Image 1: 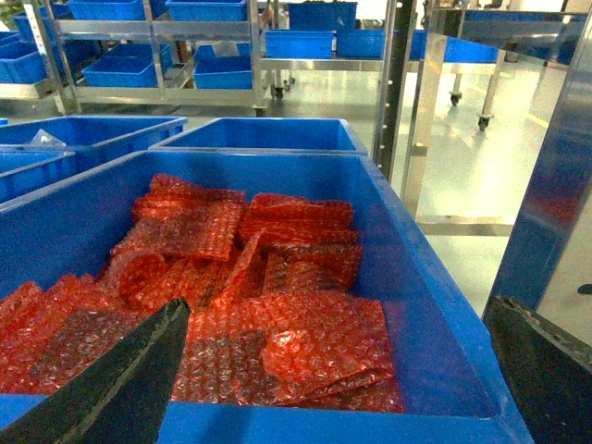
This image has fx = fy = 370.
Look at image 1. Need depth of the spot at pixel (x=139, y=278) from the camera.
around 35.3 centimetres
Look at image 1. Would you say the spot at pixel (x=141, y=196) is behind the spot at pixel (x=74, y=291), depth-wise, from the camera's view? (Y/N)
Y
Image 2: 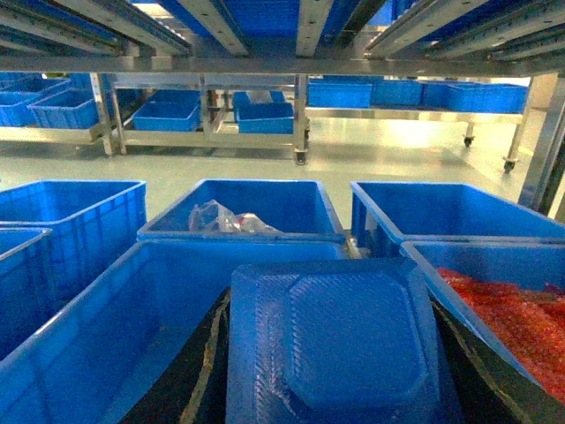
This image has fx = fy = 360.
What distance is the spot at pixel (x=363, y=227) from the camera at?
around 90.6 centimetres
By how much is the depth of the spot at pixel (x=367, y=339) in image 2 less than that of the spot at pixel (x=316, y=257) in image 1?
39.1 centimetres
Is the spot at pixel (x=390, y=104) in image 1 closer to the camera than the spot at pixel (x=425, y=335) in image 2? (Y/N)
N
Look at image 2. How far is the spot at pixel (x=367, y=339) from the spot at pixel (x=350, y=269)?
around 1.4 centimetres
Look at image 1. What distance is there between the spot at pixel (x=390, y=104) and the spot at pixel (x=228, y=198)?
around 45.8 centimetres
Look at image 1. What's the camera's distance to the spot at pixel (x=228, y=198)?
around 53.1 centimetres
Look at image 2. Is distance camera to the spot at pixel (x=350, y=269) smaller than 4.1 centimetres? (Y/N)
N
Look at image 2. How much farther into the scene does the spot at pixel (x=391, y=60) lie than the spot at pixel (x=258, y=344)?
around 77.4 centimetres
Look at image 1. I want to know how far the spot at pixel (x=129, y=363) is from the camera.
around 7.3 centimetres
